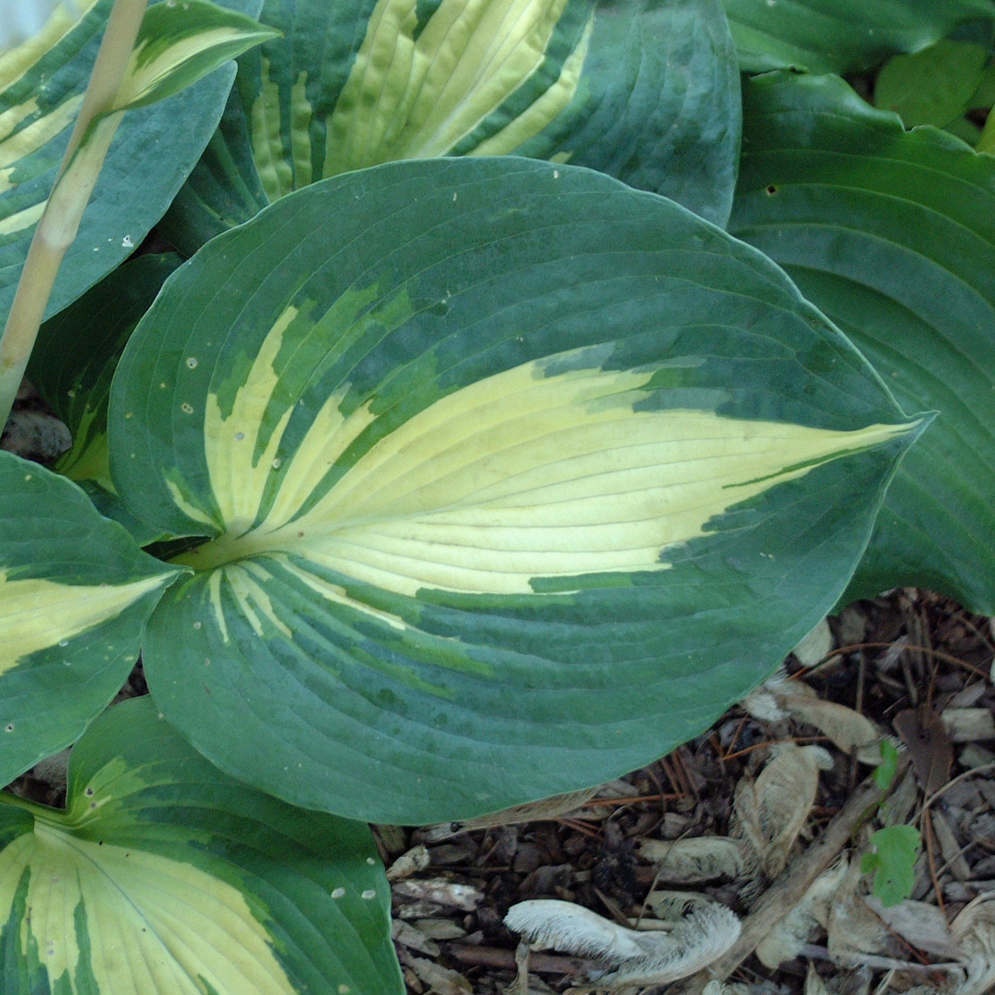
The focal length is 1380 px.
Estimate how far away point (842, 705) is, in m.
0.411
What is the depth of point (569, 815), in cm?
39.6
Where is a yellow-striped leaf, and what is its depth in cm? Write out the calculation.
Location: (487, 487)
Endpoints: (134, 511), (916, 421)
Apparent size = √((916 - 134)² + (511 - 421)²) = 787 px
Real size ≈ 17.0 cm
Distance from the camera = focal length × real size / apparent size = 1380 × 17.0 / 787 = 29.8 cm
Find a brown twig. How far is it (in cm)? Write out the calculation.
Location: (932, 859)
Endpoints: (925, 809), (944, 915)
Apparent size = √((944 - 925)² + (915 - 809)²) = 108 px
Real size ≈ 3.1 cm
Distance from the camera = focal length × real size / apparent size = 1380 × 3.1 / 108 = 39.6 cm
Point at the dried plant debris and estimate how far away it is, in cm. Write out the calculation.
Location: (628, 943)
Endpoints: (508, 927), (727, 949)
Apparent size = √((727 - 508)² + (949 - 927)²) = 220 px
Real size ≈ 6.0 cm
Distance from the camera = focal length × real size / apparent size = 1380 × 6.0 / 220 = 37.6 cm
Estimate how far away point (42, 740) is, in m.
0.294
